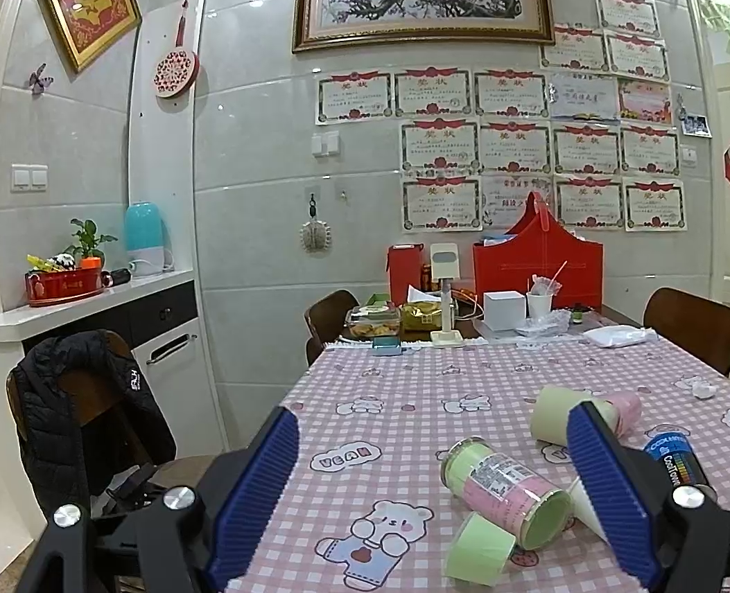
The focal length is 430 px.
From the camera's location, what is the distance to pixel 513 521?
31.8cm

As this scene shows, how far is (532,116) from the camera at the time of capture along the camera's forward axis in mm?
1322

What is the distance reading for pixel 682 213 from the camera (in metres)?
1.274

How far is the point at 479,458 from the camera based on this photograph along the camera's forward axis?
0.393 metres

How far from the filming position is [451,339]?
0.991 meters

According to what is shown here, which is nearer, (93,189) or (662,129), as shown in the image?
(662,129)

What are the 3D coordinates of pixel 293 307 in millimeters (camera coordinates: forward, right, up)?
(1587, -268, -40)

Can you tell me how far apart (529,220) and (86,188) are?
5.264 feet

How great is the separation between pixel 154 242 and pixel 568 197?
1538 mm

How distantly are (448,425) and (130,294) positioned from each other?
3.604 feet

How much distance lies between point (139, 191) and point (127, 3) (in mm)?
869

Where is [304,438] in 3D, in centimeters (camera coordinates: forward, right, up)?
(59.4, -9.1, -20.4)

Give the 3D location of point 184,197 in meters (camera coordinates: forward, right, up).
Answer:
(1.561, -0.724, 0.384)

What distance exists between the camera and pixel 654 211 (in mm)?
1296

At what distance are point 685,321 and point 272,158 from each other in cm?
145.8

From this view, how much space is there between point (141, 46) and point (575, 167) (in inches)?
73.88

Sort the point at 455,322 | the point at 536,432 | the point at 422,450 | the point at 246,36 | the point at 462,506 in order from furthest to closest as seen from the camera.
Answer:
the point at 246,36 → the point at 455,322 → the point at 422,450 → the point at 536,432 → the point at 462,506

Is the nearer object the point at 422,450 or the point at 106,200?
the point at 422,450

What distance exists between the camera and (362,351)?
980mm

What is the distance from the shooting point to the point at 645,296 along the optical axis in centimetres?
135.8

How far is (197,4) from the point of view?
140.1cm

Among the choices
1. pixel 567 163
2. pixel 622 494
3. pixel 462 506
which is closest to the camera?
pixel 622 494

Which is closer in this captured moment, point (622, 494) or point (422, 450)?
point (622, 494)
